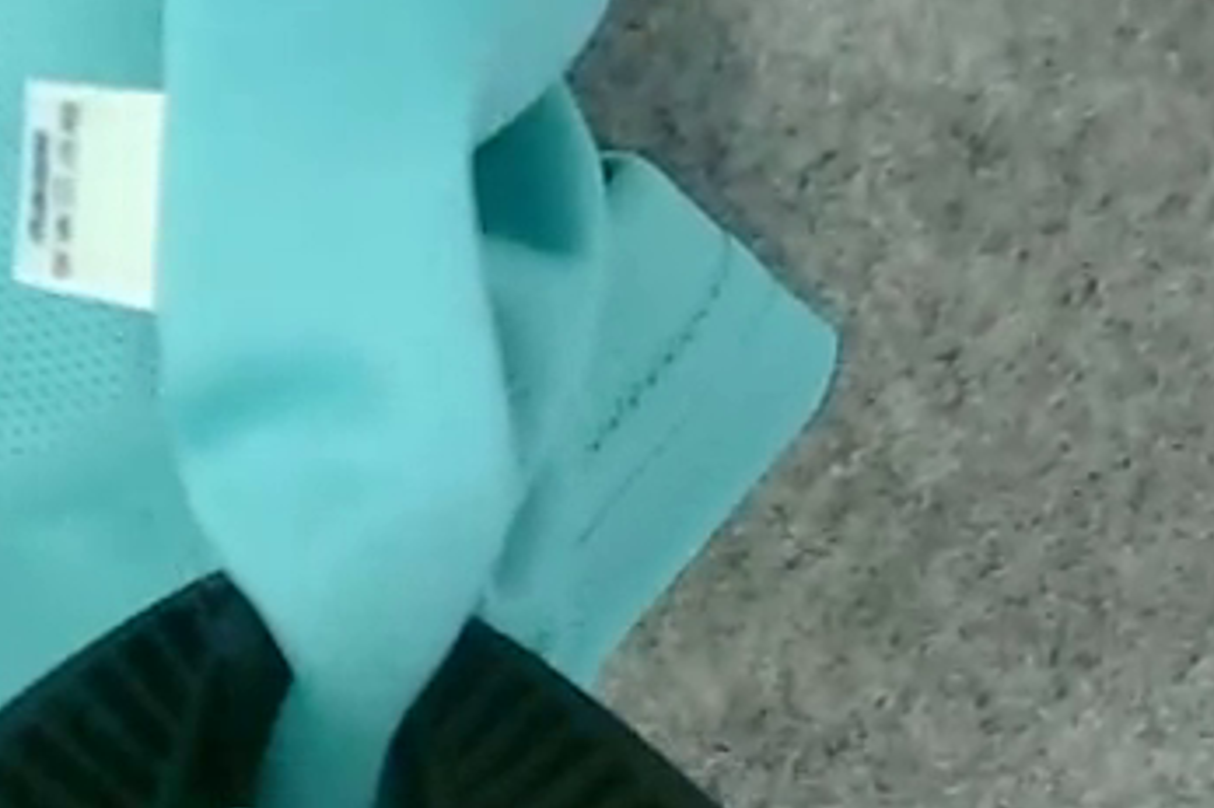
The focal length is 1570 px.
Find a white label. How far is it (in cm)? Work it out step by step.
Pixel: (92, 194)
Edges: (81, 298), (99, 86)
Size in the image = sqrt((99 - 81)**2 + (298 - 86)**2) = 213 px
Physical size ~ 1.8 cm
Depth = focal length * physical size / size in the image = 1570 * 1.8 / 213 = 13.3 cm
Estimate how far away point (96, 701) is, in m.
0.109
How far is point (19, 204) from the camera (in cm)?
13.4
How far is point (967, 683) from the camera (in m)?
0.184
